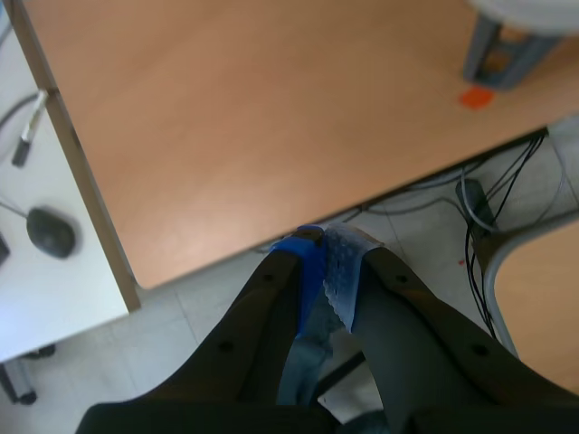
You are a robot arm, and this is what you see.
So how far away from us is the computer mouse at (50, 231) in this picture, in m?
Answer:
0.529
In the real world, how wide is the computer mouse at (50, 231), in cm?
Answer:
5.6
